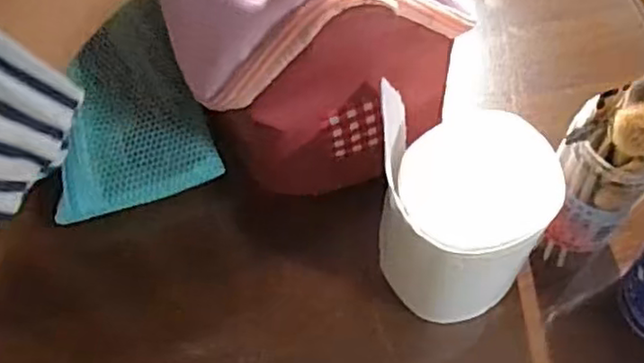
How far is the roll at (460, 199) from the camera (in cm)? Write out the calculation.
Edge pixels: (382, 78), (477, 316)
Actual span ≈ 14.8 cm
Apparent span = √((477 - 382)² + (316 - 78)²) = 256 px
Focal length ≈ 680 px
Distance = focal length · actual span / apparent span = 680 · 14.8 / 256 = 39.3 cm
